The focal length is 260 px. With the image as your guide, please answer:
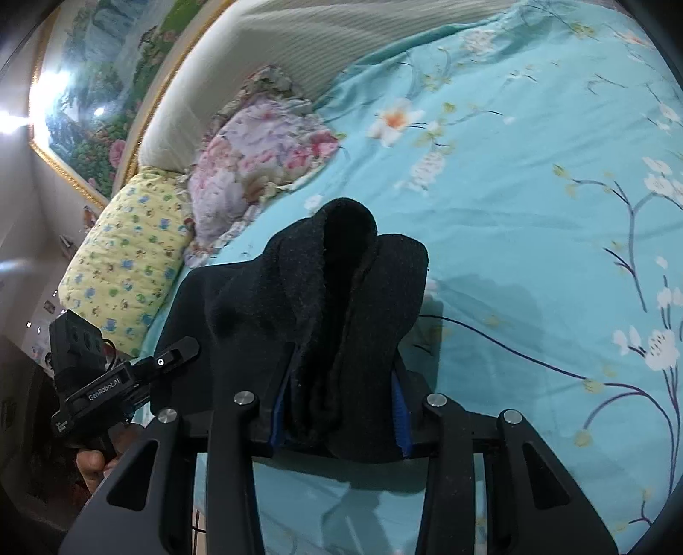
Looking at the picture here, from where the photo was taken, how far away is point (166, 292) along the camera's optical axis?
0.595m

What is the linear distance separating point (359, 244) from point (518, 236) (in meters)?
0.113

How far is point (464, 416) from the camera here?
6.6 centimetres

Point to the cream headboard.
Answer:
(342,39)

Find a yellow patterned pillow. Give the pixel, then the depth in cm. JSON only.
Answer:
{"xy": [120, 265], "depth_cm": 51.1}

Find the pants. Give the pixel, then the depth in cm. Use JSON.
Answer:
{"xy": [342, 299], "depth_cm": 10.8}

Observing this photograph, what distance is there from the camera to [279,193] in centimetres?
46.1

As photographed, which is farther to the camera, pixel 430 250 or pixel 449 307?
pixel 430 250

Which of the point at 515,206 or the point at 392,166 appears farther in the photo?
the point at 392,166

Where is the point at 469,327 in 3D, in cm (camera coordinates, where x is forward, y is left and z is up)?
(14.2, -7.7, -2.7)

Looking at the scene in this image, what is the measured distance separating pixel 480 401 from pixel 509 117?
26.2 cm

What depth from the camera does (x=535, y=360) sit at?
103 millimetres

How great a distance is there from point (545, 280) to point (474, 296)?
4.8 cm

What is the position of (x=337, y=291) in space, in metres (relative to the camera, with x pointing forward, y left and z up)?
(0.109, 0.001, -0.004)

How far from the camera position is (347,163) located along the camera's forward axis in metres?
0.362

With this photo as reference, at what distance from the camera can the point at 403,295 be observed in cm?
11.7

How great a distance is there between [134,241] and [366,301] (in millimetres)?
719

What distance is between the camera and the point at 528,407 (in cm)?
9.3

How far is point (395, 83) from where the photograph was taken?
0.355 meters

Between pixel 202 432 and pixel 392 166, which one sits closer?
pixel 202 432
